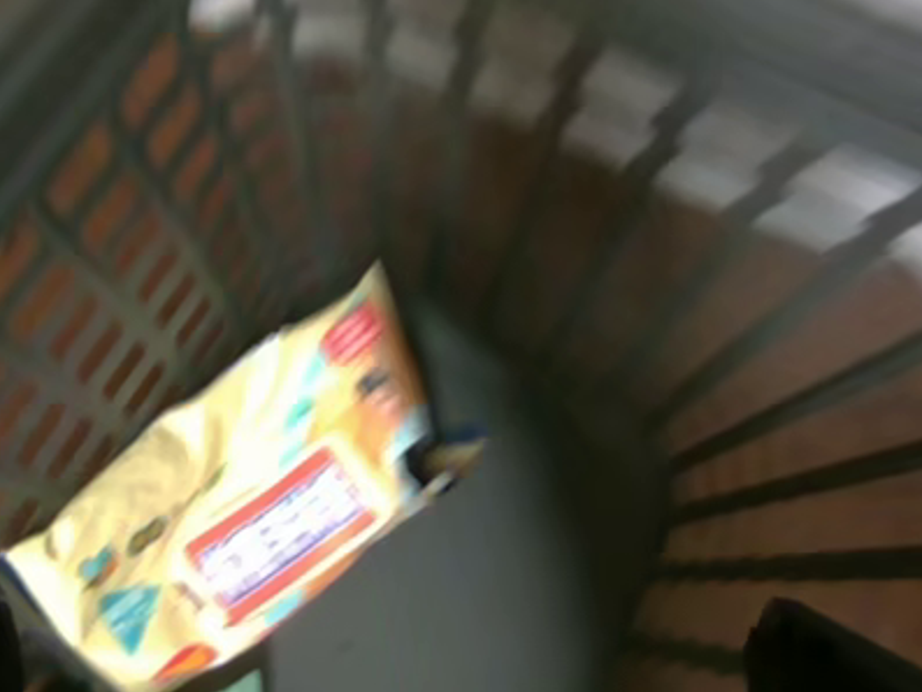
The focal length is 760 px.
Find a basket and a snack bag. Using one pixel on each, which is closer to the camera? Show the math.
Basket: at (746, 210), depth ≈ 25.5 cm
Snack bag: at (261, 481), depth ≈ 34.1 cm
Compare the depths: 25.5 < 34.1
Closer to the camera: basket
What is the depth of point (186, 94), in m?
0.250
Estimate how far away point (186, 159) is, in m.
0.263
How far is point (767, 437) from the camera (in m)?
0.317
